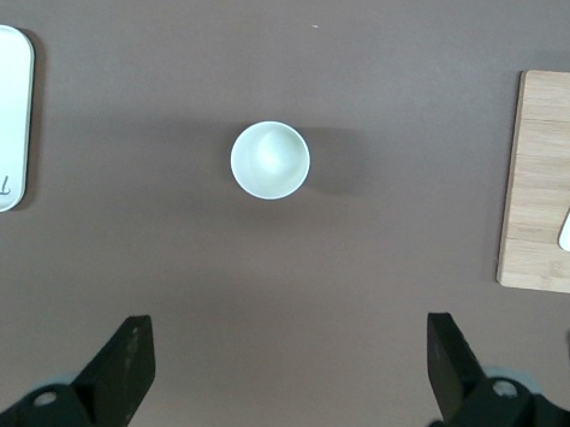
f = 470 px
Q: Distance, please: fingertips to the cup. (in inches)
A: About 15.0 inches.
